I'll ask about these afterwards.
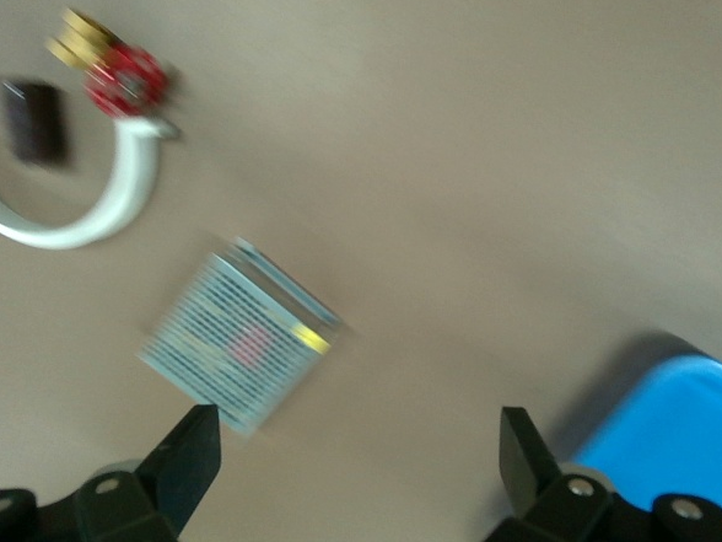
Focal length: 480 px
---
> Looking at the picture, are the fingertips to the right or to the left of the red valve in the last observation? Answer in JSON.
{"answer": "right"}
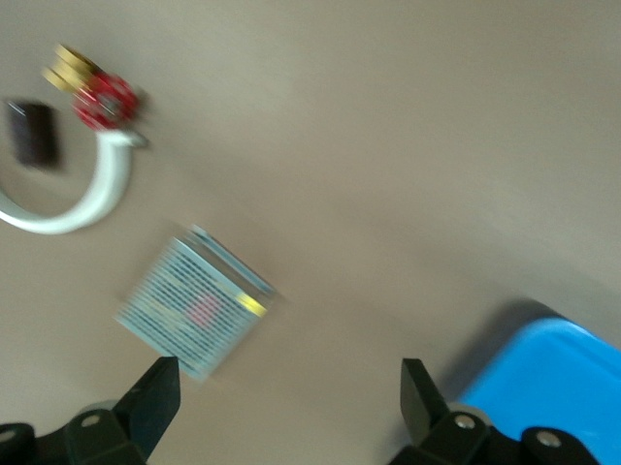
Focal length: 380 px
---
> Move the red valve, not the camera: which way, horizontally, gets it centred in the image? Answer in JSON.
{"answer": "right"}
